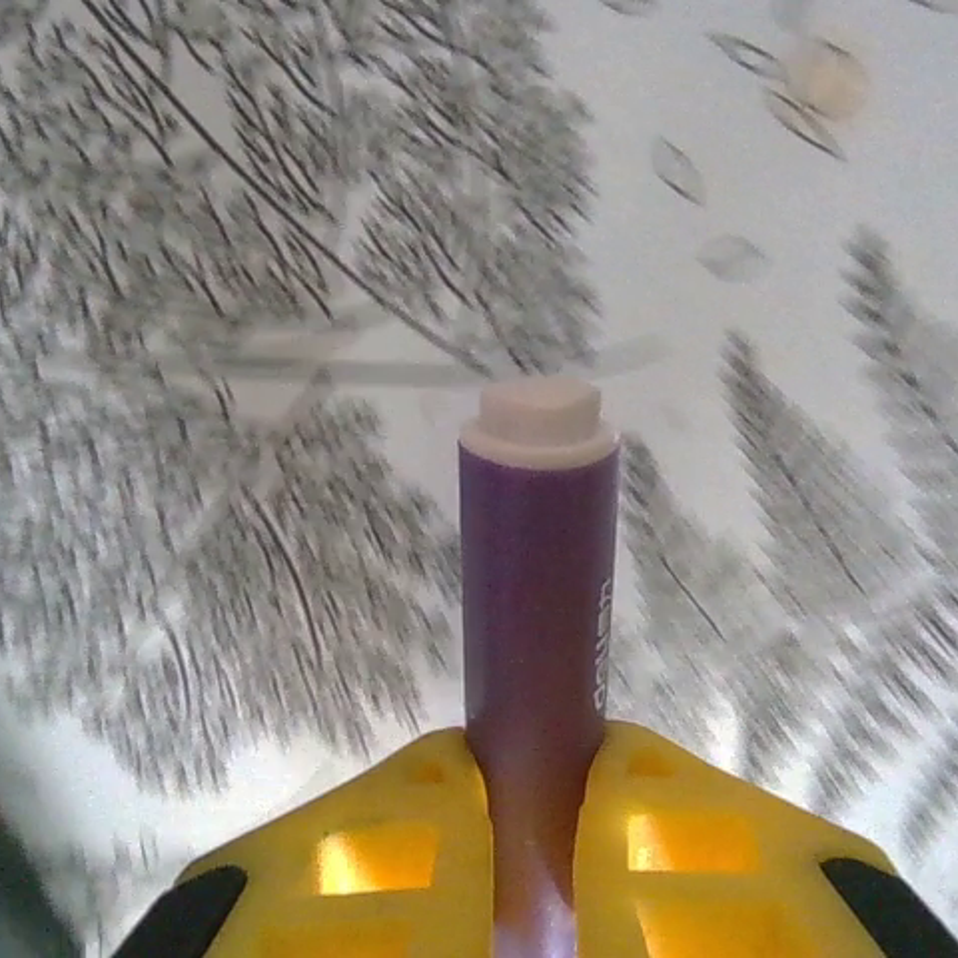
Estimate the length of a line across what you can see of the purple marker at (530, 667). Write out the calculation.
Physical span: about 1.5 cm
Edge pixels: (464, 667), (605, 667)
Span in pixels = 605 - 464 = 141 px
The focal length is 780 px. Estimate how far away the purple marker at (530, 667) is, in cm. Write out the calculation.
Depth = focal length * physical span / span in pixels = 780 * 1.5 / 141 = 8.3 cm
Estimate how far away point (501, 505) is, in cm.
7.4
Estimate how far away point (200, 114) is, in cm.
7.9
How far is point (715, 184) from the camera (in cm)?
8.9
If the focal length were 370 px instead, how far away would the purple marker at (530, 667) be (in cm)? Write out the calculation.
Depth = focal length * physical span / span in pixels = 370 * 1.5 / 141 = 3.9 cm
